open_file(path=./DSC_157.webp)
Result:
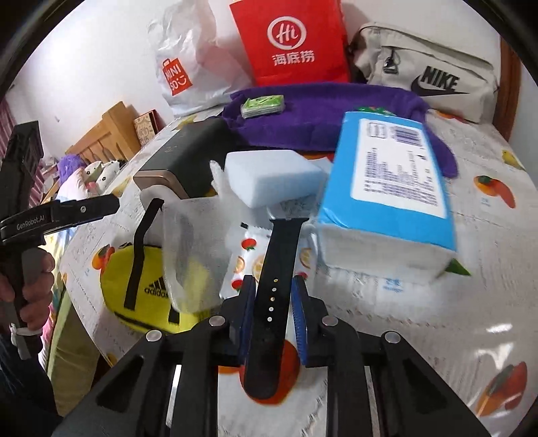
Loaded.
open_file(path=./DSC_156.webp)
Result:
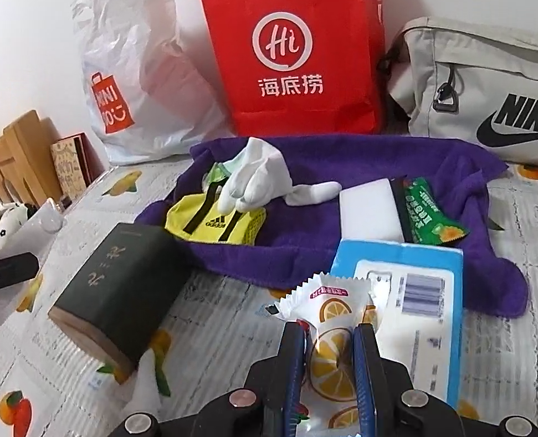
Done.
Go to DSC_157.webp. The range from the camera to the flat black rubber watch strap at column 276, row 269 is 131mm.
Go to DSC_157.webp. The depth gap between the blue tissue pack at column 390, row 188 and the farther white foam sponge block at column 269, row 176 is 43mm.
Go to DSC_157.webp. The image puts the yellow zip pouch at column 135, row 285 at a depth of 142mm.
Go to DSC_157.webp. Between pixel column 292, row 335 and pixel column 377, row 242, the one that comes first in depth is pixel column 377, row 242.
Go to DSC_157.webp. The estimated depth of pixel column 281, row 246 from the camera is 140mm.
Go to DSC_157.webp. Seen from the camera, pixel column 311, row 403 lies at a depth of 99mm.
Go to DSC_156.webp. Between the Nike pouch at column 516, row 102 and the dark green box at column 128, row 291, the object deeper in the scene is the Nike pouch.
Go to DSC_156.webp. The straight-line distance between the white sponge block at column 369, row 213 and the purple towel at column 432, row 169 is 139mm.
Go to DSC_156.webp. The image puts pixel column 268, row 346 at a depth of 250mm.
